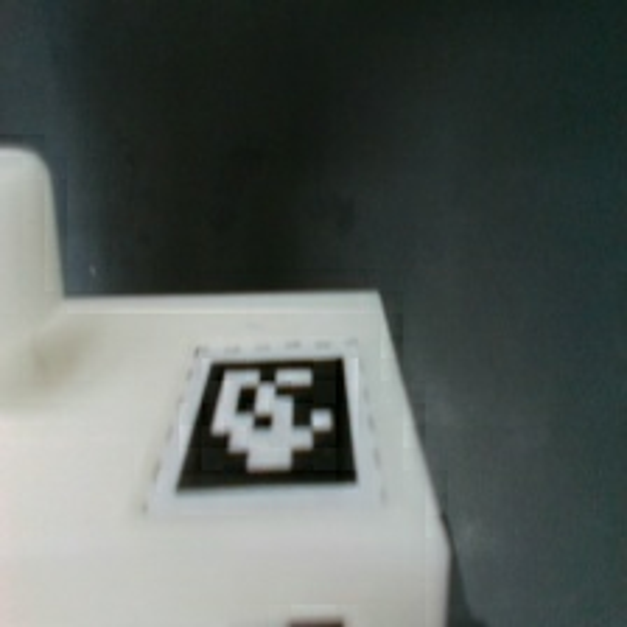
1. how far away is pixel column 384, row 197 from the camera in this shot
12.9 cm.
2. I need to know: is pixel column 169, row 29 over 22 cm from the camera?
Nope.
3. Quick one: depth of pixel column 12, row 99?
12.4 cm.
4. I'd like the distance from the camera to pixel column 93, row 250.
13.2 cm.
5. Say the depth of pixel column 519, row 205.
12.9 cm.
